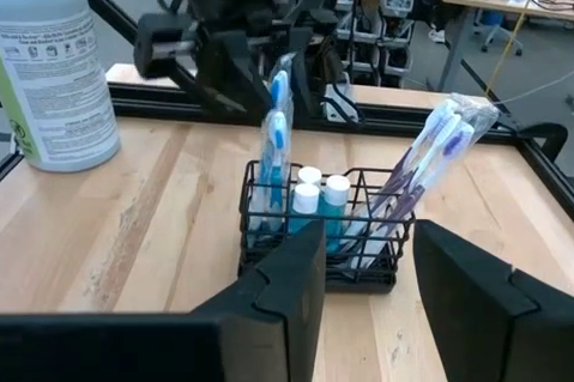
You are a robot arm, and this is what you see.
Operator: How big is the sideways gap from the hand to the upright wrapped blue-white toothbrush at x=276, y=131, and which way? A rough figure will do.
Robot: Left by 0.05 m
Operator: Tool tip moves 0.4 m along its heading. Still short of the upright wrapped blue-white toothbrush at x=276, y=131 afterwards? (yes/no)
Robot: No
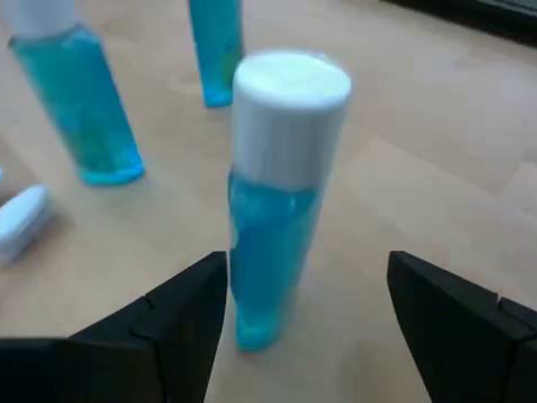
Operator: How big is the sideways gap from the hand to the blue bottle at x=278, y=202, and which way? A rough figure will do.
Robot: Left by 0.01 m
